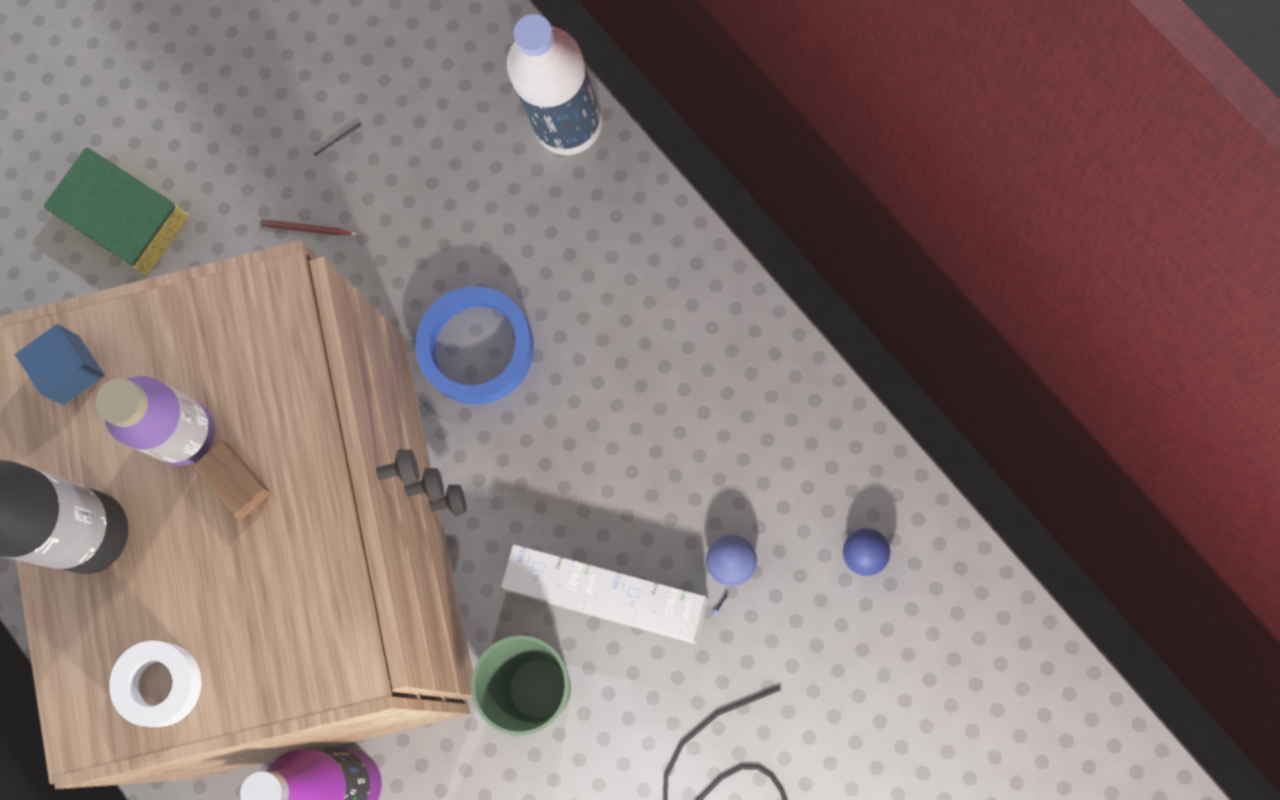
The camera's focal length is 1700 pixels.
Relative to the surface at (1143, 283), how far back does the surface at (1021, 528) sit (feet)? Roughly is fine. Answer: 3
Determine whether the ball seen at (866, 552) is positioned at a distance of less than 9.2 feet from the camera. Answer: yes
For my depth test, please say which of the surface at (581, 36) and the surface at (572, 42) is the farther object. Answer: surface at (581, 36)
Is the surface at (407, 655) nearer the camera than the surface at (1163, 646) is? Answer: yes
